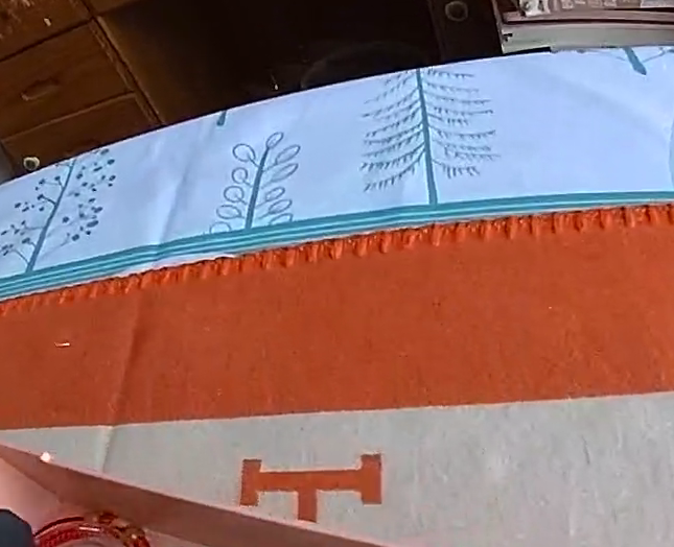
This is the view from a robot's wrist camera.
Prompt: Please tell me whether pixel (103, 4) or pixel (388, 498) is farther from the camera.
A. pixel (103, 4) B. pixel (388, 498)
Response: A

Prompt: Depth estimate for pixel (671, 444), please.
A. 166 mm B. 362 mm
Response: A

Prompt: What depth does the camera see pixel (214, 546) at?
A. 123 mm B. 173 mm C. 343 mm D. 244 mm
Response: B

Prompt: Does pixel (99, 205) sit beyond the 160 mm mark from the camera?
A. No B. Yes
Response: B

